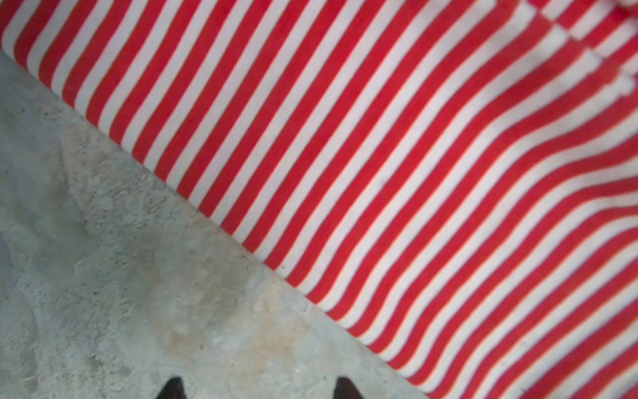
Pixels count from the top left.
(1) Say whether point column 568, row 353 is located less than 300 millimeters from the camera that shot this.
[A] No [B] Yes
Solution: B
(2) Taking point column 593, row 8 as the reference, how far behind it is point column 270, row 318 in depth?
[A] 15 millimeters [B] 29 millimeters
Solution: B
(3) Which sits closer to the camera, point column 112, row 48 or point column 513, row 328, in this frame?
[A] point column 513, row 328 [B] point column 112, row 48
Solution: B
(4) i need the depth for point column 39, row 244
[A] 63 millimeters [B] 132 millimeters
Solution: B
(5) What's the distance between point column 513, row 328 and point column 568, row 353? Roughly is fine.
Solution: 21 millimeters
